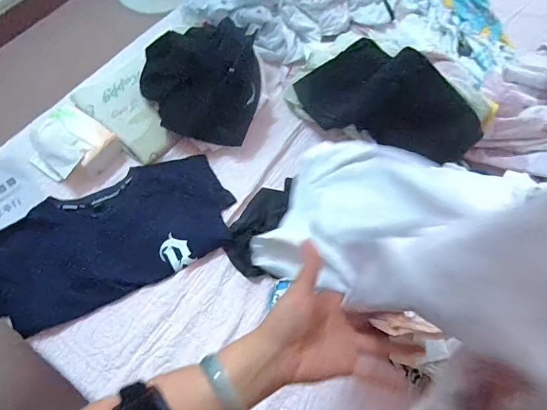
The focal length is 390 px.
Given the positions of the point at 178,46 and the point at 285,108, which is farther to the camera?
the point at 285,108

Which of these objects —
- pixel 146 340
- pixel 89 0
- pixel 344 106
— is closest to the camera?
pixel 146 340

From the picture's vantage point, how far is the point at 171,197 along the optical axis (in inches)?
29.03

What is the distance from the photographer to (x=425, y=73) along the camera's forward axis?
0.77m

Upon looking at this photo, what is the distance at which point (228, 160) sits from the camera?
79.3cm

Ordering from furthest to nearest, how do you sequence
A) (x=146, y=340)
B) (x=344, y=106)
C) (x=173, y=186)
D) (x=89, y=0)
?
(x=89, y=0) > (x=344, y=106) > (x=173, y=186) > (x=146, y=340)

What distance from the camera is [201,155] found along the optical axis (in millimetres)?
785

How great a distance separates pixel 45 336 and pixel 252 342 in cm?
48.4

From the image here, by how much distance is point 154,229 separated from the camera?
70.8cm

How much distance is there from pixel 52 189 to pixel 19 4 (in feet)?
3.85

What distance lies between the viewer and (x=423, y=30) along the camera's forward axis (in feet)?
3.14

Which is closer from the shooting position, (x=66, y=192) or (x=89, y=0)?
(x=66, y=192)

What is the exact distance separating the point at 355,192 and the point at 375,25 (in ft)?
2.26

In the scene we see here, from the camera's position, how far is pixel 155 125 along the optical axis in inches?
30.71

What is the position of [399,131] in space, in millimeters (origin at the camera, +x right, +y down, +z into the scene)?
(262, -155, 823)

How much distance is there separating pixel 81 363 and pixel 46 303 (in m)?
0.12

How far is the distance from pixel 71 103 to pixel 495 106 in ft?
2.82

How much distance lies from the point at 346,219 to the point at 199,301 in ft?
1.30

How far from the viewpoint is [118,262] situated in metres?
0.69

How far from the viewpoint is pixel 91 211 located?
27.96 inches

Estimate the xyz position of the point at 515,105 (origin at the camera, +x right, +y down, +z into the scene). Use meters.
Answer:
(0.494, -0.204, 0.821)

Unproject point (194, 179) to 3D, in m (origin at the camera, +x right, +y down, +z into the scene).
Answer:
(-0.157, -0.052, 0.762)

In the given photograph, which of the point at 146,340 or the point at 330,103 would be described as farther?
the point at 330,103
